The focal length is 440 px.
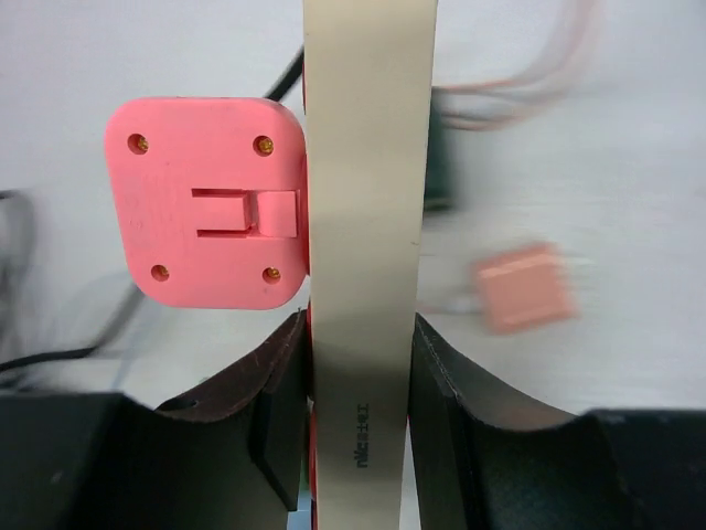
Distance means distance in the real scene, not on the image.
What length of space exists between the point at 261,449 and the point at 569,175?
234 millimetres

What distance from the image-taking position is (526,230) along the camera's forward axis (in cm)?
25.2

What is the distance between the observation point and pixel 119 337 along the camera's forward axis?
355 mm

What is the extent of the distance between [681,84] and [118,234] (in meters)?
0.403

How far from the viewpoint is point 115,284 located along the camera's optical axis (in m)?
0.360

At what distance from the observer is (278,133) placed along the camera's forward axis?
11.5cm

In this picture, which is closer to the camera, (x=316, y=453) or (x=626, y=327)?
(x=316, y=453)

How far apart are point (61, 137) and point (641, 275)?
0.468 meters

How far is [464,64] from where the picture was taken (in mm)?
268

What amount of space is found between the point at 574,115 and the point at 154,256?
0.765ft

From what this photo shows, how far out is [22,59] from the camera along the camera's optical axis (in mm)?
411

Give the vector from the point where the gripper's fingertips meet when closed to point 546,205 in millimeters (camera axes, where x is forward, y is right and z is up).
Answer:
(100, 108, 56)

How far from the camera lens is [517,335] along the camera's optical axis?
9.90 inches

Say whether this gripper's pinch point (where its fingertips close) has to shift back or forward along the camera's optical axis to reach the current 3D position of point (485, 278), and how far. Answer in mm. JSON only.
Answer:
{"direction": "forward", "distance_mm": 96}

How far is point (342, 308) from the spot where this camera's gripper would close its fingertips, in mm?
37

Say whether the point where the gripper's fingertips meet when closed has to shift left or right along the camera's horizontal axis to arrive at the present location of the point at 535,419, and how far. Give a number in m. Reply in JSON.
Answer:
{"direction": "right", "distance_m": 0.018}

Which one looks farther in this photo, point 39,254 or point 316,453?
point 39,254

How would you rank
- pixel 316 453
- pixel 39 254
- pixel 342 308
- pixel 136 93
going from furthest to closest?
pixel 39 254, pixel 136 93, pixel 316 453, pixel 342 308

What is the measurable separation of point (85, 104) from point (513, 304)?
0.395 m

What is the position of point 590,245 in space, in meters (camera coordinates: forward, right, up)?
(0.240, 0.128, 0.015)

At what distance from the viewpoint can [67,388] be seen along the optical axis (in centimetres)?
37.4

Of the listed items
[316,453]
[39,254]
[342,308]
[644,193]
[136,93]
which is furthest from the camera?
[39,254]

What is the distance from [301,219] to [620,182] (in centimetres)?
19.7

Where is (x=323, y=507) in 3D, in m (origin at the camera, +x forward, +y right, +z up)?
(0.145, -0.013, -0.079)

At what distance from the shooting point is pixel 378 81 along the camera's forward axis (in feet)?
0.297

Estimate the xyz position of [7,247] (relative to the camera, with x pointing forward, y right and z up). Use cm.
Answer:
(40.8, -33.7, 2.3)

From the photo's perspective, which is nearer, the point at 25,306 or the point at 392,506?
the point at 392,506
